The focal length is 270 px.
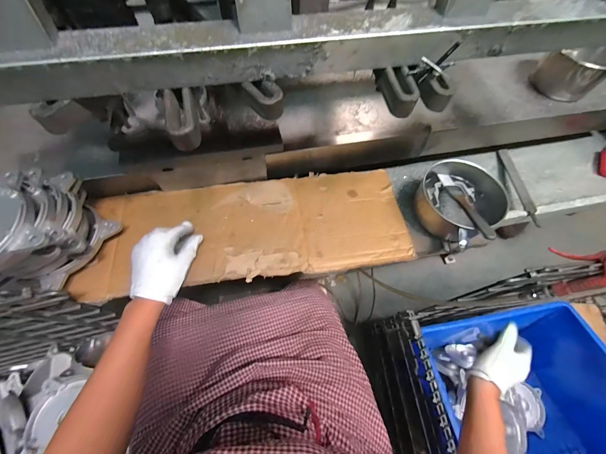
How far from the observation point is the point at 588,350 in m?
0.840

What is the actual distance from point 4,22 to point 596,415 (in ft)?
4.969

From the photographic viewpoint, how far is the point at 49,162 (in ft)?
1.622

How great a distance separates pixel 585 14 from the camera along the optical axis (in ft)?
1.087

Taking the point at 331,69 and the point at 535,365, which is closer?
the point at 331,69

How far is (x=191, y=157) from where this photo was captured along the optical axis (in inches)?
19.27

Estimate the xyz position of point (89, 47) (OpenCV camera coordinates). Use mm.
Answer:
(-210, -177, 265)

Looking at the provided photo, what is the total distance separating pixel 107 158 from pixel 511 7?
684 mm

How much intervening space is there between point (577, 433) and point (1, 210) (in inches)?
61.28

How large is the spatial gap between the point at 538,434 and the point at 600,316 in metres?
0.595

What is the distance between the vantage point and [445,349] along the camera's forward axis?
946 millimetres

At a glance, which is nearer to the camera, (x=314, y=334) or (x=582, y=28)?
(x=582, y=28)

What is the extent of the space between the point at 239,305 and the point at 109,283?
26.9 cm

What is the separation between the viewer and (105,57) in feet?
0.851

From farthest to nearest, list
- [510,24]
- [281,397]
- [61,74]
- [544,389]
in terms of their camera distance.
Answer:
[544,389] → [281,397] → [510,24] → [61,74]

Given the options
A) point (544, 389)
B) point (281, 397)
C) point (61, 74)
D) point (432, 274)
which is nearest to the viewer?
point (61, 74)

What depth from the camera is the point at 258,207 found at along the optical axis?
533 millimetres

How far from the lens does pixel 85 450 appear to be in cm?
30.1

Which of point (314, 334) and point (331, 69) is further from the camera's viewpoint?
point (314, 334)

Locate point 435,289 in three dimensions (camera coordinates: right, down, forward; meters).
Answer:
(0.646, 0.303, 1.316)

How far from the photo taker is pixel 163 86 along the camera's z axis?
297 millimetres

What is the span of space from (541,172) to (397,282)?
74.3 cm

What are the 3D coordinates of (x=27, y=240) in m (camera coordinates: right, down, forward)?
(-0.330, 0.016, 0.323)
